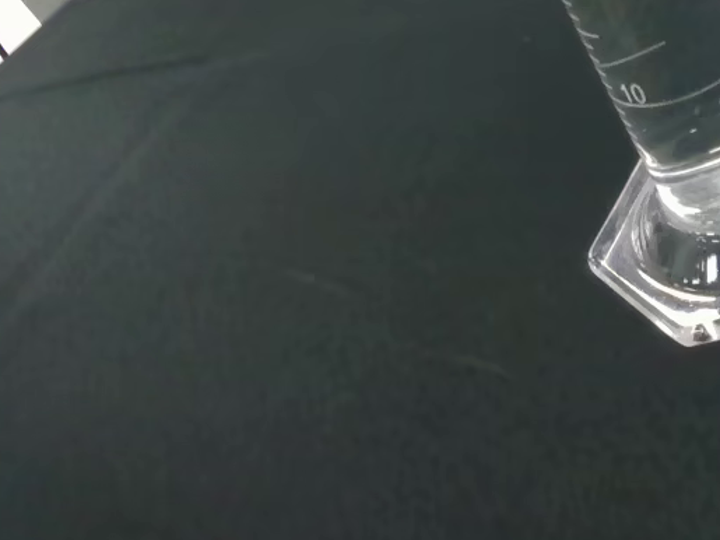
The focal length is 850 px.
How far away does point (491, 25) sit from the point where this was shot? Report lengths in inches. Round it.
18 inches

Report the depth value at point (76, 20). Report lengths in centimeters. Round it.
70 centimeters

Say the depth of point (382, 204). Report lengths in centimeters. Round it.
36 centimeters

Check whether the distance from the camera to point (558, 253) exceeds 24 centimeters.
yes

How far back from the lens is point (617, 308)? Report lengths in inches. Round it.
11 inches

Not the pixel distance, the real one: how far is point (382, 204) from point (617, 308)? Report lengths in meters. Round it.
0.12 meters

